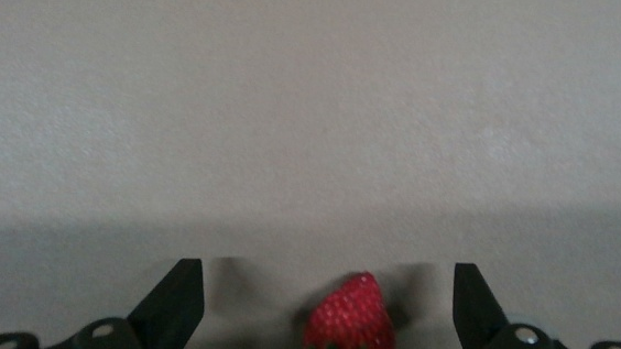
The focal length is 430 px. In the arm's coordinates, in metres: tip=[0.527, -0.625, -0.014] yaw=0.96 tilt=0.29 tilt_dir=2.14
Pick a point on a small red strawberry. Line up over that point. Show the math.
Small red strawberry: pixel (348, 336)
Where the gripper would land: (329, 287)
Error right in the picture ≈ 0.005 m
Error up in the picture ≈ -0.010 m
Picture right, in the arm's axes = (cos(yaw), sin(yaw)) = (cos(0.96), sin(0.96)) = (0.574, 0.819)
Picture up, in the arm's axes = (-sin(yaw), cos(yaw)) = (-0.819, 0.574)
Move = error right * picture right + error up * picture up = 0.005 * (0.574, 0.819) + (-0.010) * (-0.819, 0.574) = (0.011, -0.002) m
Goal = tip + move = (0.527, -0.625) + (0.011, -0.002) = (0.538, -0.627) m
Length of the move = sqrt(0.011^2 + (-0.002)^2) = 0.011 m
Lined up before moving (within 0.02 m)? 0.011 < 0.02, so yes
